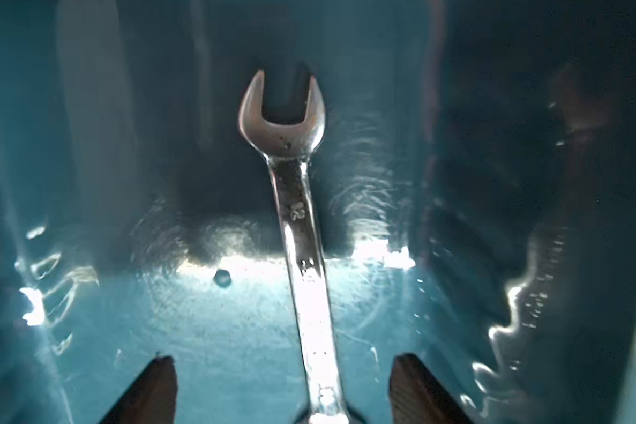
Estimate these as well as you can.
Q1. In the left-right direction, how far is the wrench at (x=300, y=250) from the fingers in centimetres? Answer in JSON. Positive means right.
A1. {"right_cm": 0.6}

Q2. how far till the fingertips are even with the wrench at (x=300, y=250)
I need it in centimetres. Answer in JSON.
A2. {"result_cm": 3.4}

